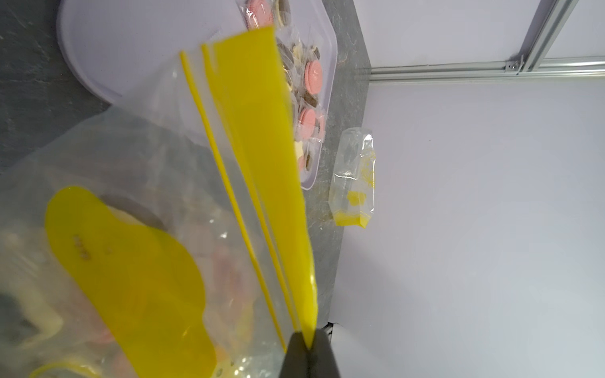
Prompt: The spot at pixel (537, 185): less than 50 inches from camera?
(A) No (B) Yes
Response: B

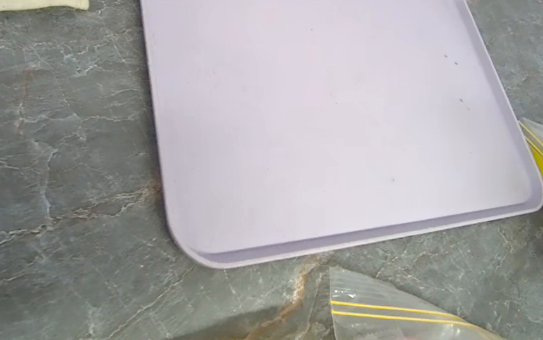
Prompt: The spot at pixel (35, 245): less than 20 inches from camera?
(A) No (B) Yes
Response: B

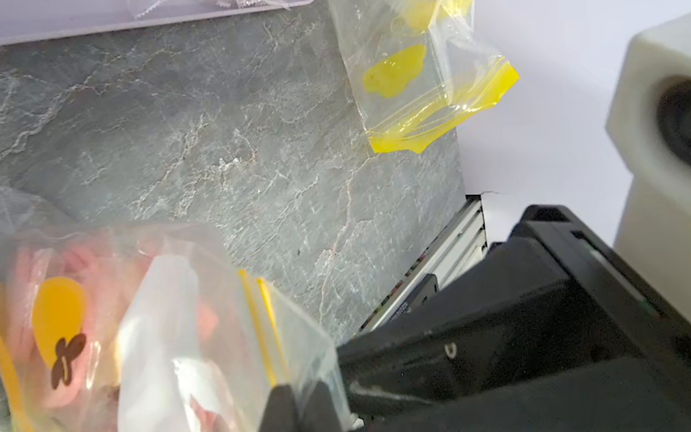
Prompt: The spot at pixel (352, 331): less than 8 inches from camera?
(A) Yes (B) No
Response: B

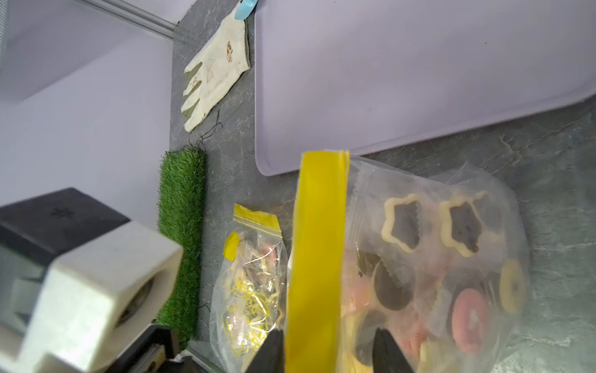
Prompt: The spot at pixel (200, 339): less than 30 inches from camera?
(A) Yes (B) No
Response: A

